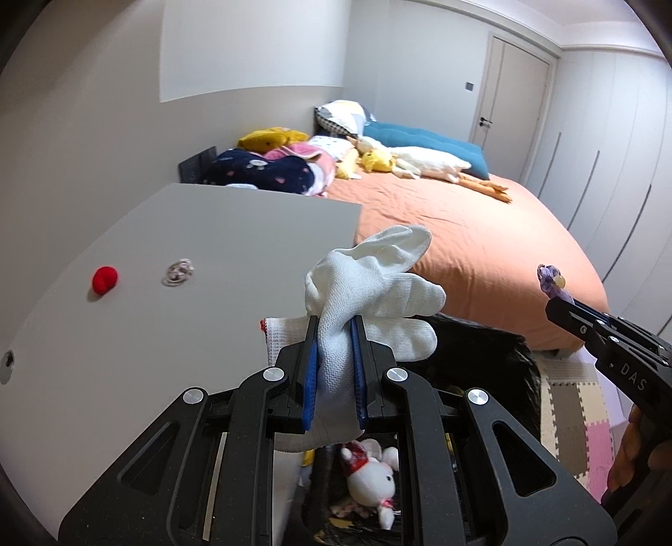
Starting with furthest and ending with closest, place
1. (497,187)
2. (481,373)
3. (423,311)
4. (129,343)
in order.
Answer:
(497,187)
(481,373)
(129,343)
(423,311)

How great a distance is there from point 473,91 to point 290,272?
10.279 ft

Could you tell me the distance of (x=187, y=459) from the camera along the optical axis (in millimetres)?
43

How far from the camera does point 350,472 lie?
319mm

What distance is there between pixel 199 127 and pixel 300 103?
37.08 inches

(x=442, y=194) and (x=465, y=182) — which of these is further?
(x=465, y=182)

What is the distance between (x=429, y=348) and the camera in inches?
5.48

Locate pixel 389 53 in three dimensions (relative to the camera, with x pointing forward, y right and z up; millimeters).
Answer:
(2083, 558, 2350)

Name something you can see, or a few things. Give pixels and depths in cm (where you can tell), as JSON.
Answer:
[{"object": "white knit glove", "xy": [370, 289], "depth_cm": 12.4}, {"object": "black bin", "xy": [496, 357], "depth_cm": 38.5}, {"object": "red plush heart", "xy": [105, 279]}, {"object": "pale hair tie", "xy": [179, 271]}, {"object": "grey table", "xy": [167, 328], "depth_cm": 24.3}]

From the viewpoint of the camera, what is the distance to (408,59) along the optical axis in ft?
6.868

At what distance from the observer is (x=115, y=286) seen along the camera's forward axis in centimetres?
27.3

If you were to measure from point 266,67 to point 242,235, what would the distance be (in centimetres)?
90.4

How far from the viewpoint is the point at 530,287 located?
0.865m

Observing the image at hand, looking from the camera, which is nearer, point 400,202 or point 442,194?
point 400,202

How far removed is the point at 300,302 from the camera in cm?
29.9

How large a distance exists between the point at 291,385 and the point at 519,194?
2.196 metres

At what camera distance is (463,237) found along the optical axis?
102.4cm

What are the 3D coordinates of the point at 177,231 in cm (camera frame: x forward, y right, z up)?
(38.6, -28.0, 6.3)
